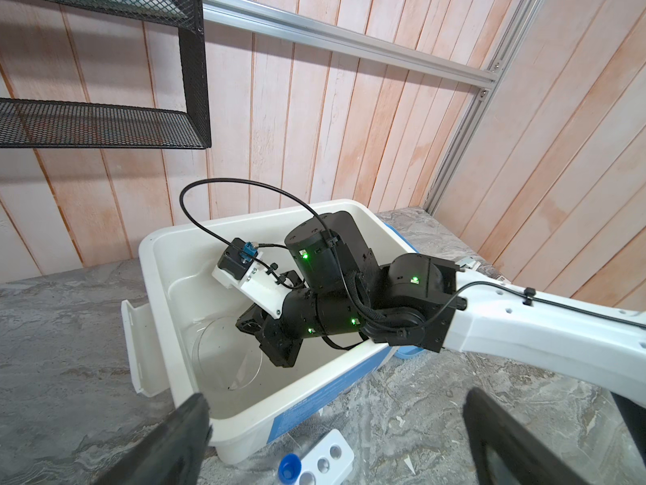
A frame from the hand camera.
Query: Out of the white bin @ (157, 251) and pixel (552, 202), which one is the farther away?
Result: pixel (552, 202)
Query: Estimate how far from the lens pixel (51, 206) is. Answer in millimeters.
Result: 408 millimeters
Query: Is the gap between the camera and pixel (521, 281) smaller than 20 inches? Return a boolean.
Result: false
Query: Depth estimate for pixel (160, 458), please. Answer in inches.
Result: 2.7 inches
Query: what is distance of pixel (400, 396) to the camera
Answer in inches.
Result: 16.2 inches
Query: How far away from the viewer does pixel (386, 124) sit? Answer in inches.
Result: 25.8 inches
